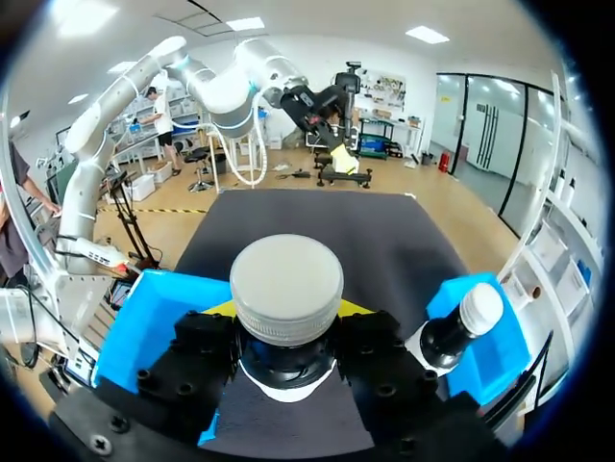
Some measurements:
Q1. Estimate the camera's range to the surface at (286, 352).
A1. 7.5 centimeters

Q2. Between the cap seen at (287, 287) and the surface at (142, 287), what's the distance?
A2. 31.3 centimeters

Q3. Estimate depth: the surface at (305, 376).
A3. 8.1 centimeters

